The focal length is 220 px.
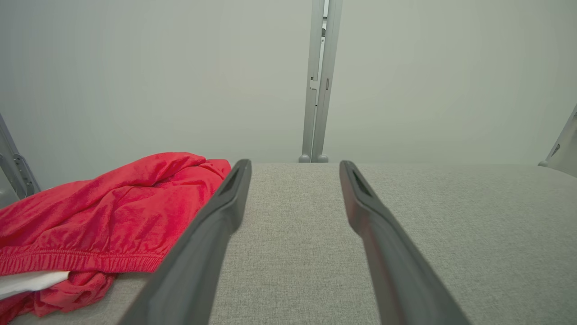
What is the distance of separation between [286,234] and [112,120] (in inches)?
28.64

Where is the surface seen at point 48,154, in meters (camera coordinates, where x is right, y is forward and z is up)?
(-0.831, 0.724, 0.002)

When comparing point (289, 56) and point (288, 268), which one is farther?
point (289, 56)

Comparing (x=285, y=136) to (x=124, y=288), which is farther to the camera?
(x=285, y=136)

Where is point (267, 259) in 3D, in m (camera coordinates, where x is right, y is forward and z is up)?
(-0.024, 0.245, -0.116)

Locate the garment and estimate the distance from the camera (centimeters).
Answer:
(98, 216), 21.8 centimeters

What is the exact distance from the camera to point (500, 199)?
0.365 metres

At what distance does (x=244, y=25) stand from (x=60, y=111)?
2.097 ft

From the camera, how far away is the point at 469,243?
0.274 meters

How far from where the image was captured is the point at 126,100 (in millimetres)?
665

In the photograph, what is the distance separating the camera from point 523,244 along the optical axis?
27.5 cm

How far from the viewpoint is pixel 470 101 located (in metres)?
0.731

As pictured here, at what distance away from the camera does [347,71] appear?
67.0cm

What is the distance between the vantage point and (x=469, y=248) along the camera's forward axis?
0.875 ft

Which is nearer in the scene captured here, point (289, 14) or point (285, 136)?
point (289, 14)

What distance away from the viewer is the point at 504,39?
2.130ft

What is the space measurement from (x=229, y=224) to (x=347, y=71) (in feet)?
2.248

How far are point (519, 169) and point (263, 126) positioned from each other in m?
0.678
